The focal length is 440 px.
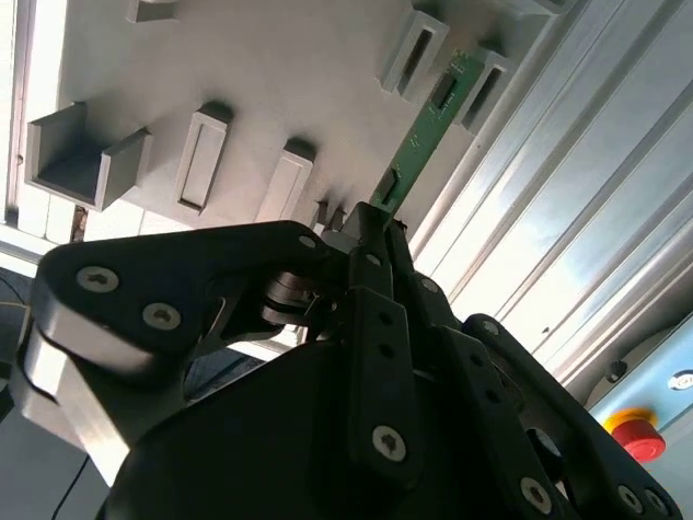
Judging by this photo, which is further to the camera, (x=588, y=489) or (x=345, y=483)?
(x=588, y=489)

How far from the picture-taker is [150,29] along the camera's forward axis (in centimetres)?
20.6

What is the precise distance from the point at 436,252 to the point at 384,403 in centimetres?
21.3

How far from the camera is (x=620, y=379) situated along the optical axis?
11.44 inches

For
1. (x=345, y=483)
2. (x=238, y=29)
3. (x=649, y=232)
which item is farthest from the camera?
(x=649, y=232)

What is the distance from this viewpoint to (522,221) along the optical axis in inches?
10.31

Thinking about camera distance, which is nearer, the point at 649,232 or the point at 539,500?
the point at 539,500

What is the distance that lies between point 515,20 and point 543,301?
17.8cm

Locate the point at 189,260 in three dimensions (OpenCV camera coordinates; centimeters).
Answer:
(-3.2, 0.0, 8.9)

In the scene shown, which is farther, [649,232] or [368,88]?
[649,232]

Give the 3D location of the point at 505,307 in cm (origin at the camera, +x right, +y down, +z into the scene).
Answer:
(10.9, 3.2, 29.8)

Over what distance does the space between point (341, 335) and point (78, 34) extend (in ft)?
0.70

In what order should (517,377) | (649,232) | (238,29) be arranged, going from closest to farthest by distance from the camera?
(517,377)
(238,29)
(649,232)

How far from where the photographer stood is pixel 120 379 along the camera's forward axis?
2.80 inches

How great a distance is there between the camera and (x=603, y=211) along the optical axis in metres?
0.26

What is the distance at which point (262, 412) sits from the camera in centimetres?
7.0

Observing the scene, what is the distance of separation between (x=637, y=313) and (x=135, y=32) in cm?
35.0

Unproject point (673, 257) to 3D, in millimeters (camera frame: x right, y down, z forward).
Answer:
(208, -1, 273)

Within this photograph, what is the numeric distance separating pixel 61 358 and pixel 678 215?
1.021 feet

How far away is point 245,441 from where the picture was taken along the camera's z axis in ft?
0.21

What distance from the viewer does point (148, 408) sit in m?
0.07

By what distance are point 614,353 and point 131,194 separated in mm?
346

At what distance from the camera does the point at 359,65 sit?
0.21 metres
